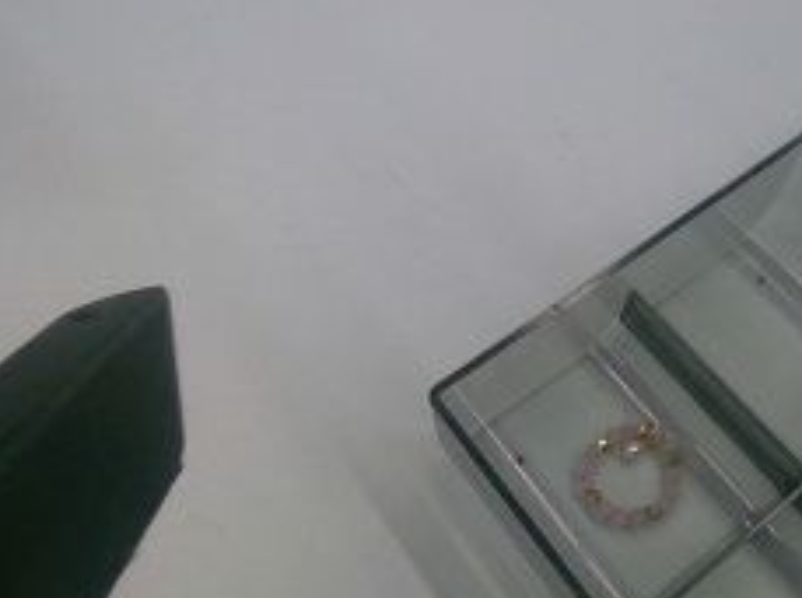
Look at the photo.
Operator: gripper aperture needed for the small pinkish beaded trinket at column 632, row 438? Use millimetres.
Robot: 26mm
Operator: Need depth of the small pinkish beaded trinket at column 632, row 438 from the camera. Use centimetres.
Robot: Depth: 19.8cm.
